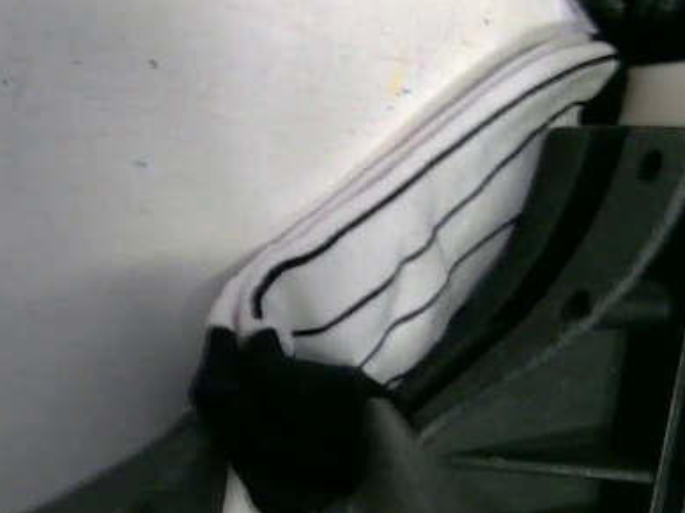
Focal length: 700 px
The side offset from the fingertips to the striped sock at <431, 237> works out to 3 cm right.
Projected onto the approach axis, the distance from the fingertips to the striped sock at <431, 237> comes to 5 cm.
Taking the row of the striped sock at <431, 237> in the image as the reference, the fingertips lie below it.
